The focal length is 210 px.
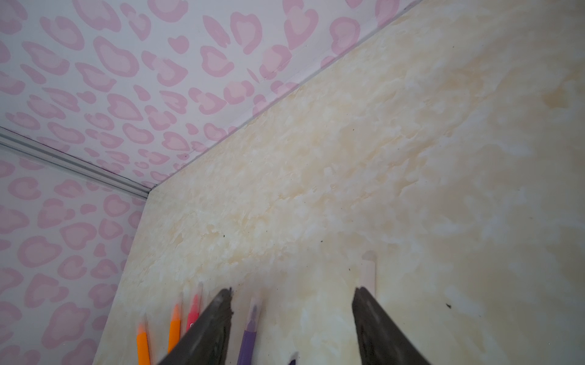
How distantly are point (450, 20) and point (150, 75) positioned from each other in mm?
539

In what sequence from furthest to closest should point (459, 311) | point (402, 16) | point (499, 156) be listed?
point (402, 16) → point (499, 156) → point (459, 311)

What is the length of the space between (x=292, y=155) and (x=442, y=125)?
8.32 inches

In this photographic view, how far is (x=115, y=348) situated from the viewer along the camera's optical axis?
1.446 feet

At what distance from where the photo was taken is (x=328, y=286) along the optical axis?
9.21 inches

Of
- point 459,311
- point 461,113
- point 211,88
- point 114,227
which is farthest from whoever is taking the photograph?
point 114,227

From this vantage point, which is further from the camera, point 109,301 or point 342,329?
point 109,301

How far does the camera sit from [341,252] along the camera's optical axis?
0.788 feet

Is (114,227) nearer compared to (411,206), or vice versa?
(411,206)

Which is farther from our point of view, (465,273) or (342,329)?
(342,329)

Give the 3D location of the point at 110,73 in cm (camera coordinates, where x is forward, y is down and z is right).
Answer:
(42.5, -21.6, -37.5)

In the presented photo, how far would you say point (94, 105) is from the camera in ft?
1.577

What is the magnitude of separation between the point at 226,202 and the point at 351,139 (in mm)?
267

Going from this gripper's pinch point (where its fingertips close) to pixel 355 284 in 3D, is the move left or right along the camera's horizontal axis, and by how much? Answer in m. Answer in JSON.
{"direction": "right", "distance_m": 0.070}

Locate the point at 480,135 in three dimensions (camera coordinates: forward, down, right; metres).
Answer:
(0.206, -0.045, 0.191)

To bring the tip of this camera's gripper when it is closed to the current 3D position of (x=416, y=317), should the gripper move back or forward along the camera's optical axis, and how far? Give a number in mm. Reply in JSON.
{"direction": "forward", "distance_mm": 86}

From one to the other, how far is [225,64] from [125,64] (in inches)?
7.89

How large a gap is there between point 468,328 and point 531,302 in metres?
0.046

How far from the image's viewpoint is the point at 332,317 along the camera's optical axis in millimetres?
218

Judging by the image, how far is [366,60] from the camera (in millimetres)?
342

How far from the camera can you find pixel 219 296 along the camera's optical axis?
0.086 meters

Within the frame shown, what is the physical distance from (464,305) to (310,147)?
0.252 metres

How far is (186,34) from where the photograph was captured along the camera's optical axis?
0.378 m

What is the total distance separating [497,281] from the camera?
16.0 centimetres

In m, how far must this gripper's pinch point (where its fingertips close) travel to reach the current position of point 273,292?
0.198

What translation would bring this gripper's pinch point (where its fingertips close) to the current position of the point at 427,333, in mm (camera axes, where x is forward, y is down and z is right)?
(78, 68, 116)

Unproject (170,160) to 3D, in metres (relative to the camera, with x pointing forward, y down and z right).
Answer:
(0.639, -0.068, -0.375)
